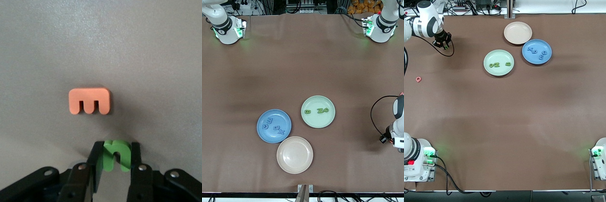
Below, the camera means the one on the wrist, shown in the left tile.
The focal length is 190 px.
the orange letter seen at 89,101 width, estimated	2.0 centimeters.
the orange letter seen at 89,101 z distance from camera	14.6 centimeters.
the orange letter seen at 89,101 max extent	3.3 centimeters.
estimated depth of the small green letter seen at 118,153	15.7 centimeters.
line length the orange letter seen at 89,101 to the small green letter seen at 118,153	5.1 centimeters.
